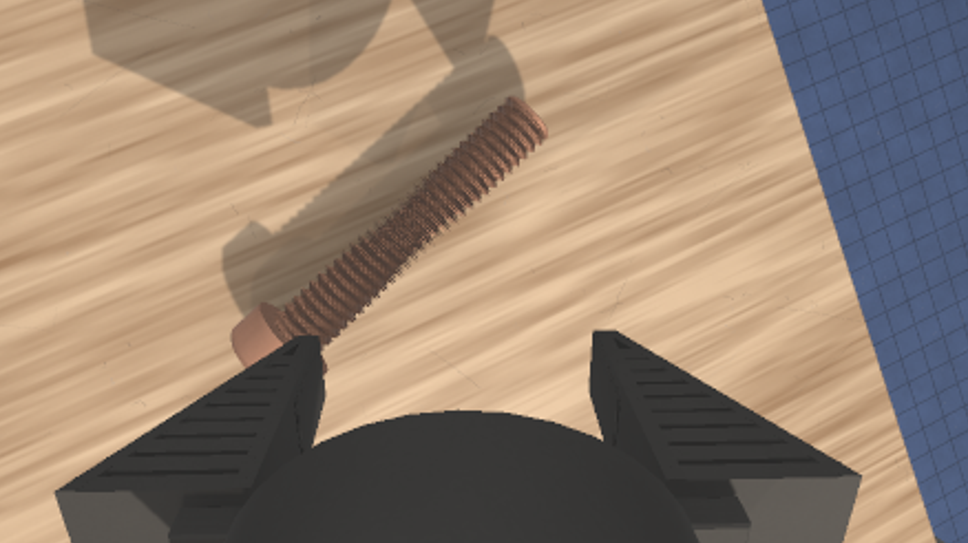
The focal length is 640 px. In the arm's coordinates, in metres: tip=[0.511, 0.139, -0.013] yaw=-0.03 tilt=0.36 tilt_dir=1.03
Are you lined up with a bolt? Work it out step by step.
Bolt: pixel (396, 237)
Where the gripper would land: (418, 296)
Error right in the image ≈ -0.009 m
Error up in the image ≈ 0.025 m
Image right, in the arm's axes = (cos(yaw), sin(yaw)) = (cos(-0.03), sin(-0.03)) = (1.000, -0.030)
Image up, in the arm's axes = (-sin(yaw), cos(yaw)) = (0.030, 1.000)
Move = error right × image right + error up × image up = -0.009 × (1.000, -0.030) + 0.025 × (0.030, 1.000) = (-0.008, 0.025) m
Goal = tip + move = (0.511, 0.139) + (-0.008, 0.025) = (0.503, 0.164) m
Length of the move = √((-0.008)² + 0.025²) = 0.026 m
Lined up (within 0.02 m)? 0.026 ≥ 0.02, so no
